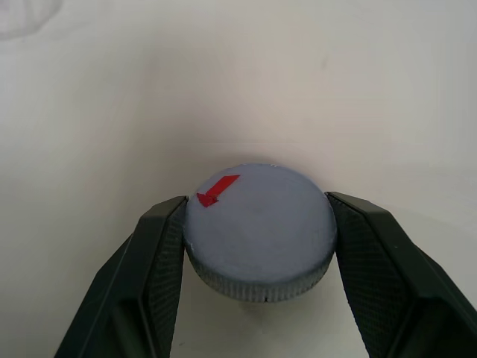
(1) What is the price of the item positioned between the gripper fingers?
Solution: The photo cannot show its price.
(2) is the lid at column 259, row 231 over 9 centimetres wide
Reply YES or NO.
Solution: NO.
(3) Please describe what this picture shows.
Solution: A round grey cap-like object with a red arrow on its top is positioned between two black gripper fingers over a pale surface.
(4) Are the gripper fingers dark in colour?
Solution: Yes, they are black.
(5) I want to know how far the lid at column 259, row 231 is from the camera. Tell me briefly.
Solution: 8.4 centimetres from the camera.
